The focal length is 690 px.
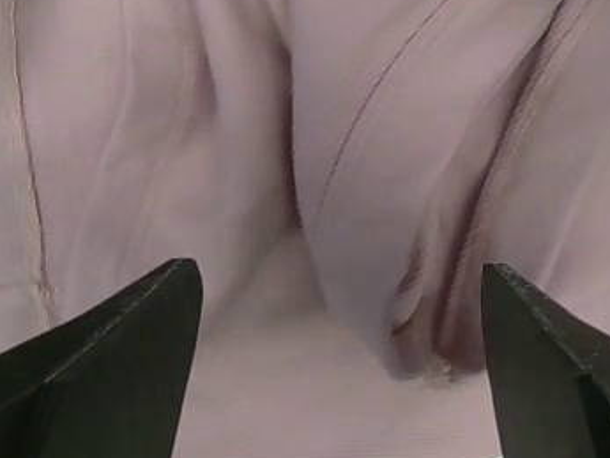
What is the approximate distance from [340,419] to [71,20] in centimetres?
14.1

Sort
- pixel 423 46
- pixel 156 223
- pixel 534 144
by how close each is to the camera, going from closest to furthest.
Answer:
pixel 423 46
pixel 534 144
pixel 156 223

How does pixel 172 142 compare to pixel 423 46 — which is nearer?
pixel 423 46

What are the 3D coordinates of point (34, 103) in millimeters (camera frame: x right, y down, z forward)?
(-71, -33, 187)

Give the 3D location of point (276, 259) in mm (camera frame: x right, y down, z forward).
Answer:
(-8, 8, 205)

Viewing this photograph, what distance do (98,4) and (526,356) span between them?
0.139 meters

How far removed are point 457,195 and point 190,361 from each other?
0.080 m

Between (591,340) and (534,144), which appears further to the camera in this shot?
(534,144)

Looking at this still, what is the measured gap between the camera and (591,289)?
0.200 meters

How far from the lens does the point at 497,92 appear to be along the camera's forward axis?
0.562 ft

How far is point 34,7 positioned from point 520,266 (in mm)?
145

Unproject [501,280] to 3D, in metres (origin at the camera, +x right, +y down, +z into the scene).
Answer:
(0.037, 0.010, 0.128)

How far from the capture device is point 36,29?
18.1cm

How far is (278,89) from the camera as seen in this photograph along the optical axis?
0.595ft

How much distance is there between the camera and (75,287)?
202 mm

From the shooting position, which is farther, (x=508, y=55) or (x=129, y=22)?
(x=129, y=22)

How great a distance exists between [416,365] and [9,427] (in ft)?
0.433

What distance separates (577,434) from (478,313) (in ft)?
0.358

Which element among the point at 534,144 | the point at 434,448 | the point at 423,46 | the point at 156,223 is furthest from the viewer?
the point at 434,448

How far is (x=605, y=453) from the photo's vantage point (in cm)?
7.2

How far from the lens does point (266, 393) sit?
0.716 ft

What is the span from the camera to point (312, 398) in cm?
22.0

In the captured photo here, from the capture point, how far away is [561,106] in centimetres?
17.5
